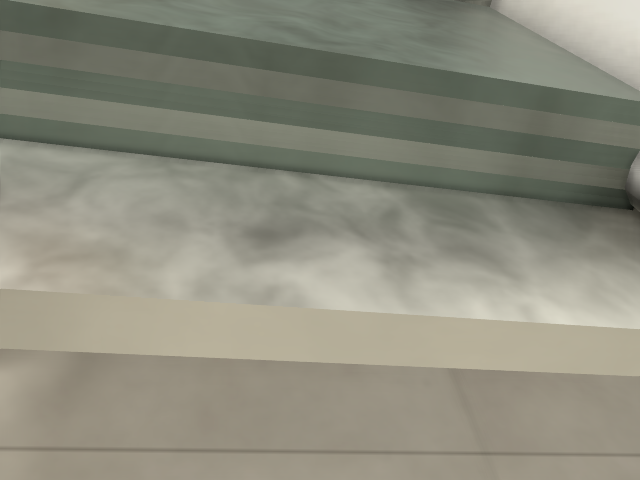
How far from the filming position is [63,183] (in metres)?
0.317

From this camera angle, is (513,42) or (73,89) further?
(513,42)

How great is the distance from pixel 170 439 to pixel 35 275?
3.090 ft

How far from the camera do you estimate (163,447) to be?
3.487ft

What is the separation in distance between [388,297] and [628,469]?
1.286 meters

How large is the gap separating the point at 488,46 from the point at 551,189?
0.454 ft

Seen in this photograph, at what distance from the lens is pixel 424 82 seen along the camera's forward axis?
0.356 metres

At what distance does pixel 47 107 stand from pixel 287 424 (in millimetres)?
970

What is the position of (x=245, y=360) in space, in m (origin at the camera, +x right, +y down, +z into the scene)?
(-0.187, 0.303, 1.292)

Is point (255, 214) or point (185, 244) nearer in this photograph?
point (185, 244)

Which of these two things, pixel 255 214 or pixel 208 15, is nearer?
pixel 255 214

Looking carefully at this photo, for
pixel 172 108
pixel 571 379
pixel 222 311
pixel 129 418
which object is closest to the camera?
pixel 222 311

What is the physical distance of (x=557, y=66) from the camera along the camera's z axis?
1.421 feet

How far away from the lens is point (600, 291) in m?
0.326

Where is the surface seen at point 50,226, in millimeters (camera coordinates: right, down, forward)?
(-147, -7, 280)

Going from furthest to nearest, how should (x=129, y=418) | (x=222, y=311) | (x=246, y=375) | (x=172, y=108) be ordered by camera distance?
(x=246, y=375)
(x=129, y=418)
(x=172, y=108)
(x=222, y=311)

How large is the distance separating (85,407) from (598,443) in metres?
1.217

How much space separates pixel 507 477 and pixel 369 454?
12.45 inches

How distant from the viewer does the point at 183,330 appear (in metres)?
0.263

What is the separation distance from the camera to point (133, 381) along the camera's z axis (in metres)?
1.181

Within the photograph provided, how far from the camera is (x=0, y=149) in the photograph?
13.22 inches

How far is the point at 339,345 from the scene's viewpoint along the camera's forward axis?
0.282 m

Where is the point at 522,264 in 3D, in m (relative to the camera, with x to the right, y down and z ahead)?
(0.132, 0.016, 0.336)
